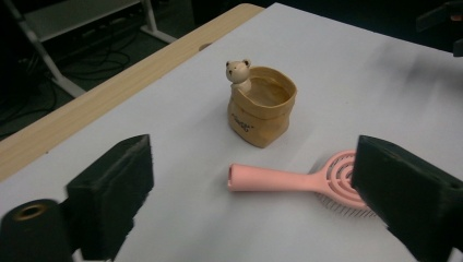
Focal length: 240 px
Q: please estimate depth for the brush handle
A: 0.257 metres
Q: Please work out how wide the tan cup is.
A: 0.073 metres
